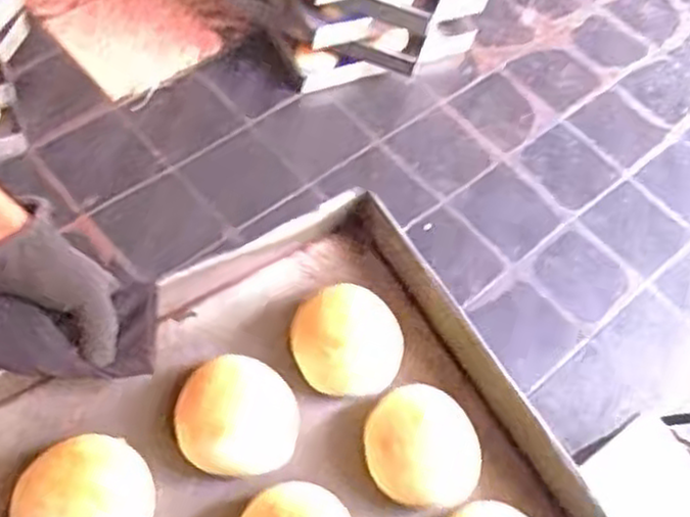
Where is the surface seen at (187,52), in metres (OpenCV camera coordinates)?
(-0.369, -0.483, 1.845)

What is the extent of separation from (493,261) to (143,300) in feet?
3.672

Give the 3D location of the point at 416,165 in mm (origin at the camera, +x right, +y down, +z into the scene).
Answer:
(160, -209, 1766)

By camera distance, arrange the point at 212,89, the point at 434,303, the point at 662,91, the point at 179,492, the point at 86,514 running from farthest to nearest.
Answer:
the point at 662,91 → the point at 212,89 → the point at 434,303 → the point at 179,492 → the point at 86,514

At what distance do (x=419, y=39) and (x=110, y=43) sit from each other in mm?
740

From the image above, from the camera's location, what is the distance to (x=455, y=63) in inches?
76.37

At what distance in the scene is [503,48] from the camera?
1.987 m

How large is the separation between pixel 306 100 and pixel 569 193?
25.05 inches

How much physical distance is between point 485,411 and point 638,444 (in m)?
0.752

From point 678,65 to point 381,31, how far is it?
87.5 cm

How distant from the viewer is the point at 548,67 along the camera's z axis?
1.979 m

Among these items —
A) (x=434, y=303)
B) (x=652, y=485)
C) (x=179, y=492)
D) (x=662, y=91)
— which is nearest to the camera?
(x=179, y=492)

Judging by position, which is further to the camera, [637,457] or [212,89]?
[212,89]

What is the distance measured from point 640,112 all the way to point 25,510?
1776mm

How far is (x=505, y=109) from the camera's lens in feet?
6.223

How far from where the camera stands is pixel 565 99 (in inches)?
76.69

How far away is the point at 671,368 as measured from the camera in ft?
5.400

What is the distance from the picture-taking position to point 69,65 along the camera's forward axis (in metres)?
1.756

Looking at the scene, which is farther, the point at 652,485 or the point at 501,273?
the point at 501,273

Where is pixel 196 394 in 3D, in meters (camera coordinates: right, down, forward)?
(-0.123, 0.113, 0.650)

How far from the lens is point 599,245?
1.735m

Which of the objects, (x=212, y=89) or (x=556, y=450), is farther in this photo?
(x=212, y=89)

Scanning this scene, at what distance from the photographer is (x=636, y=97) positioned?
1.987 metres
